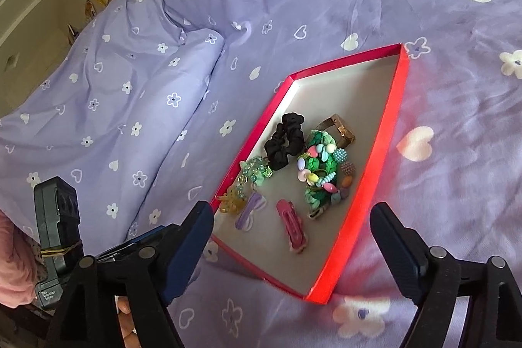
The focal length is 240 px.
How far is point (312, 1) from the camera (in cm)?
48.4
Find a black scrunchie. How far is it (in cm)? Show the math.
Position in the image: (290, 130)
Edge pixels: (270, 167), (303, 116)
Size in pixels = √((303 − 270)² + (167 − 116)²) = 61 px
Physical size ≈ 8.2 cm
Depth = focal length × physical size / size in pixels = 240 × 8.2 / 61 = 32.3 cm
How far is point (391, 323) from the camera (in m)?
0.103
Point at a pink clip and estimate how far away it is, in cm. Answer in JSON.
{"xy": [285, 208], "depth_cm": 22.9}
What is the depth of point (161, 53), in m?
0.809
